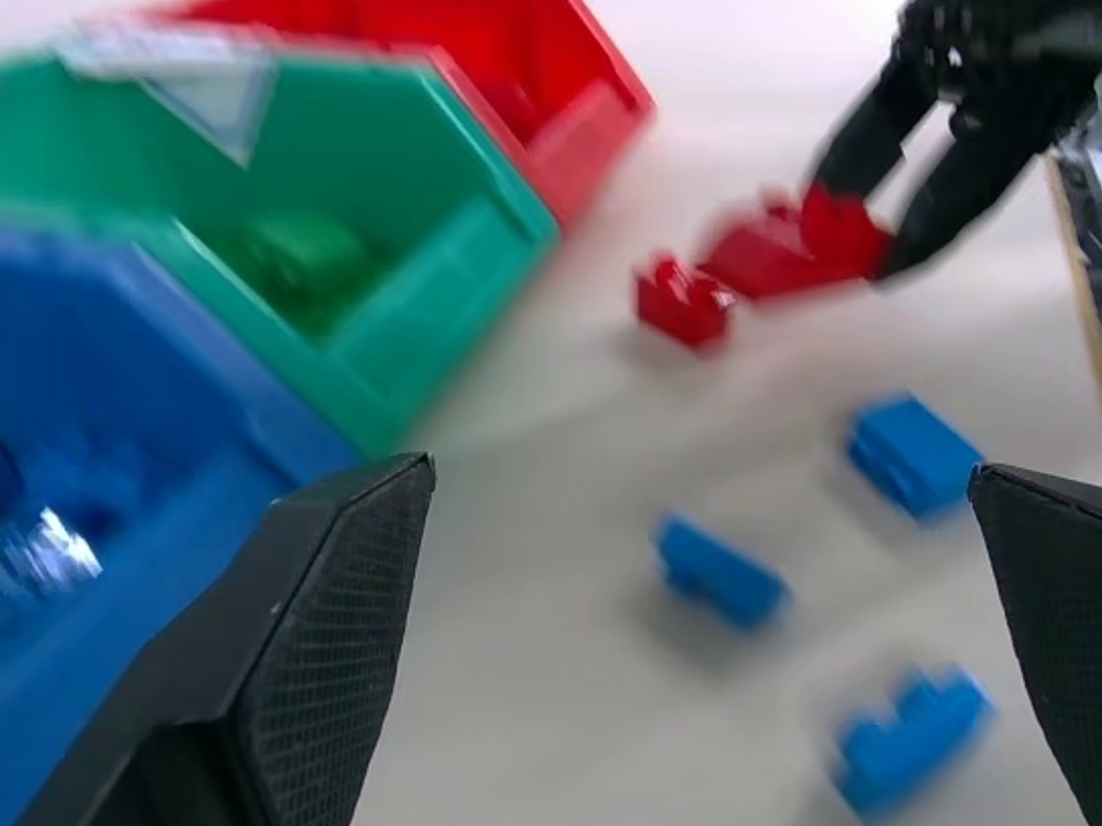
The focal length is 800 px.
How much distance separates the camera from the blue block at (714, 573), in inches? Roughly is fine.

Approximately 7 in

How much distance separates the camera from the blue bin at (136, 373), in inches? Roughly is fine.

Approximately 7 in

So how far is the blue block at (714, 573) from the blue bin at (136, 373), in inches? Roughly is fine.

Approximately 5 in

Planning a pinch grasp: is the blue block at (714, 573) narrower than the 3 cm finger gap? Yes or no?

Yes

